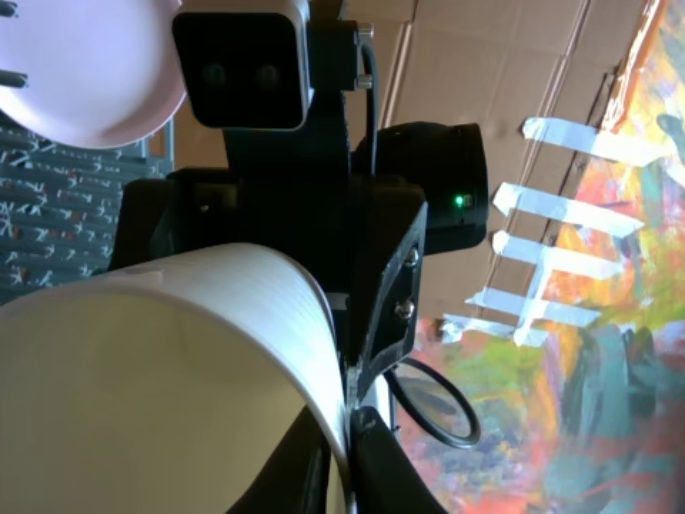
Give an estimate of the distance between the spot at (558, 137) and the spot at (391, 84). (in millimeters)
Somewhere around 328 millimeters.
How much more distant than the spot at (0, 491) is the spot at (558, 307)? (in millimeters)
By about 951 millimeters.
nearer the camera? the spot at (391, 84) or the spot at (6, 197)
The spot at (6, 197) is in front.
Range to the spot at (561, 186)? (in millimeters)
Depth: 908 millimeters.
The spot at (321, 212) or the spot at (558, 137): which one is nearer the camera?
The nearer one is the spot at (321, 212).
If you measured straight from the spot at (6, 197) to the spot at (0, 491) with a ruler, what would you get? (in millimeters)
Roughly 427 millimeters.
